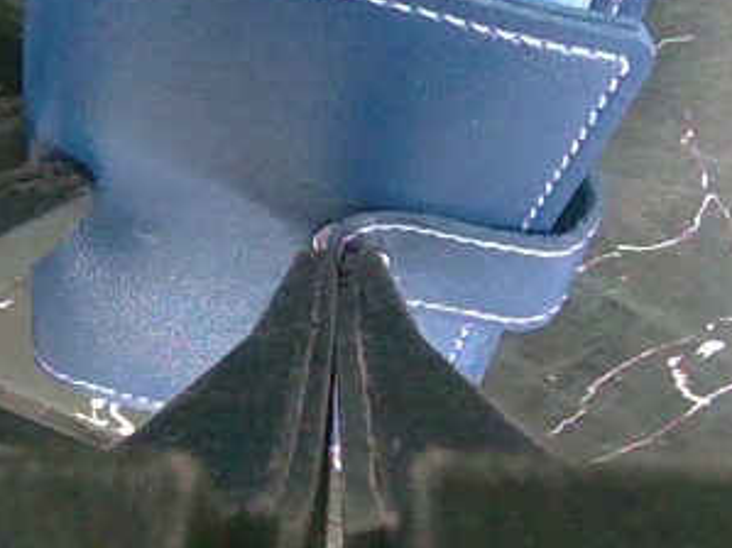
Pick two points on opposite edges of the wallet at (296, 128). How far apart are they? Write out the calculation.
Real size ~ 7.7 cm
Opposite edges: (25, 90), (589, 171)
Size in pixels = sqrt((589 - 25)**2 + (171 - 90)**2) = 570 px
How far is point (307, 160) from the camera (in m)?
0.144
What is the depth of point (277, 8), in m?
0.127
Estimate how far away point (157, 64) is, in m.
0.137
